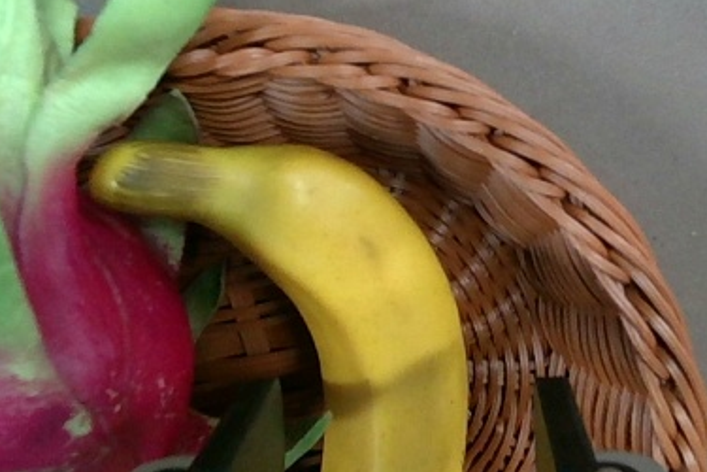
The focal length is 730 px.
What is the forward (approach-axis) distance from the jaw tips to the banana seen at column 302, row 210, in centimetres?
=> 1.8 centimetres
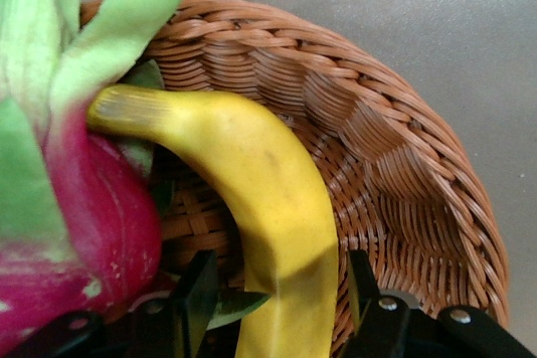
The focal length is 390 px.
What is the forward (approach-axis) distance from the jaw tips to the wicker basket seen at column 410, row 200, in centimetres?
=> 1.1 centimetres
